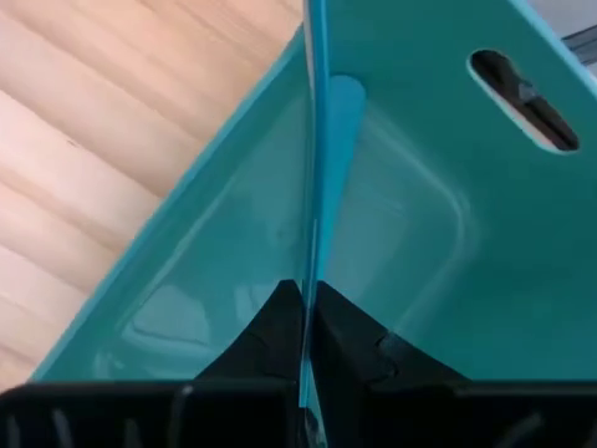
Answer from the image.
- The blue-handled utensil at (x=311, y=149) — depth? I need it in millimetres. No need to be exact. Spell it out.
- one hundred eighty-two millimetres
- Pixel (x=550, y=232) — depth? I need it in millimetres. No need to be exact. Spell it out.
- one hundred eighty-four millimetres
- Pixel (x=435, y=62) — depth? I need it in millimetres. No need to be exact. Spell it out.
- one hundred fifty-four millimetres
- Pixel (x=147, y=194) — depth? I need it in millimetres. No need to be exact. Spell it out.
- one hundred sixty-seven millimetres
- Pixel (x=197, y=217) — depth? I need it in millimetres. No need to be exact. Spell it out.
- one hundred seventy-two millimetres
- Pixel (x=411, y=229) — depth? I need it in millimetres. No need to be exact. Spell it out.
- two hundred two millimetres
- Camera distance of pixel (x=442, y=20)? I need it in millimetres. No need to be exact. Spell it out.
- one hundred thirty-five millimetres
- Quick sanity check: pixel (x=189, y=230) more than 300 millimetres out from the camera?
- nope
